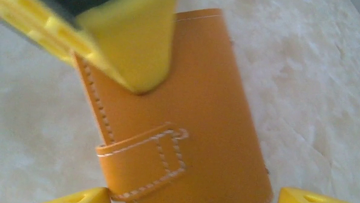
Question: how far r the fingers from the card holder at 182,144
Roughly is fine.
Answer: roughly 2 cm

